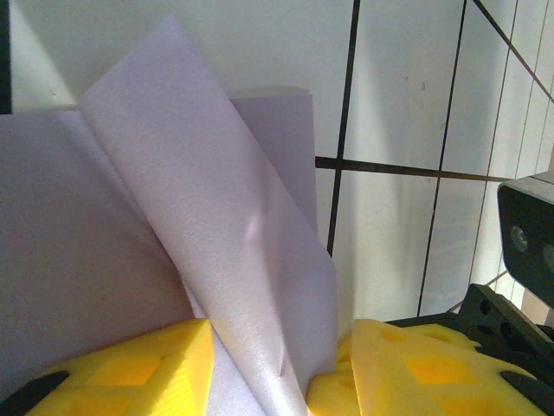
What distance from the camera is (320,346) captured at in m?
0.127

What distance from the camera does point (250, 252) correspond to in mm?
97

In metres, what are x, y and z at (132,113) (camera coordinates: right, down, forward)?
(-0.030, -0.021, 0.072)

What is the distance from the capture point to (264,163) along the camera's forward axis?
0.317ft

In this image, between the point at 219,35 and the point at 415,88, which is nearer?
the point at 219,35

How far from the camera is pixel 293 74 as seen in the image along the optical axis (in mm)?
104

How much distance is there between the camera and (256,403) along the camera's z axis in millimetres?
116

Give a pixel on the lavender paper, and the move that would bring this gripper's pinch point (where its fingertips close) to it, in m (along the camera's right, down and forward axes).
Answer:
(217,217), offset (-0.016, -0.032, -0.006)

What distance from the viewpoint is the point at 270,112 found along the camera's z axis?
100 millimetres

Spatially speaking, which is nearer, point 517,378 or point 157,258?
point 517,378

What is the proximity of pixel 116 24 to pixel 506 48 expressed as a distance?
0.283m

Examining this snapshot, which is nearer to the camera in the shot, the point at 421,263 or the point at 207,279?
the point at 207,279

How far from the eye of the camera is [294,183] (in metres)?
0.112

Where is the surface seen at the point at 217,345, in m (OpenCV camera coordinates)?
(-0.017, 0.040, 0.100)

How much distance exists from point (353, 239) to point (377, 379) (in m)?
0.076

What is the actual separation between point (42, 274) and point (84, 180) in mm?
20

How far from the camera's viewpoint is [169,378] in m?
0.062

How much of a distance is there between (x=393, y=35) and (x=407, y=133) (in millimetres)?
44
